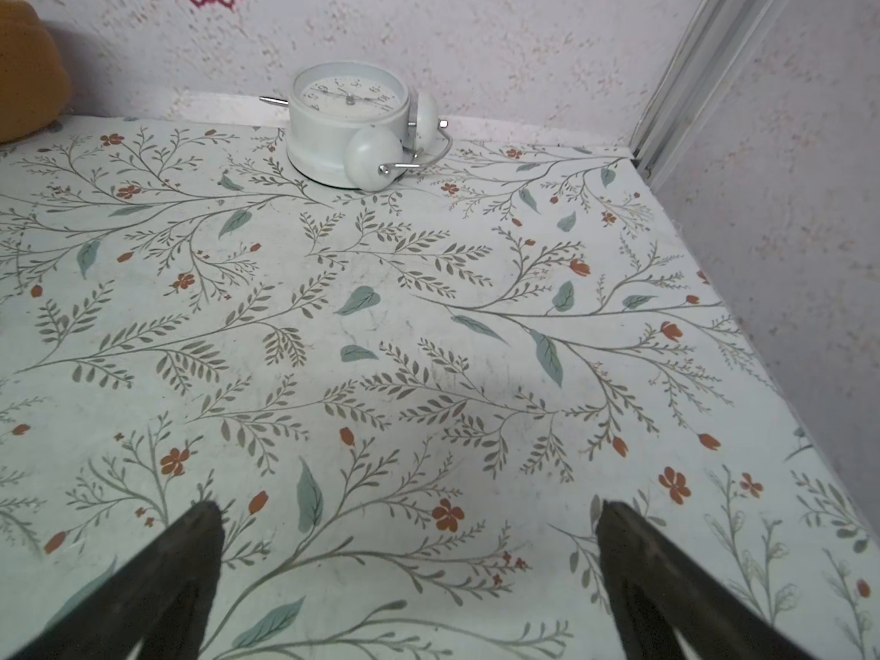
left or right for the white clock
Easy: left.
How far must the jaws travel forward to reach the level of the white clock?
Something like 25.3 cm.
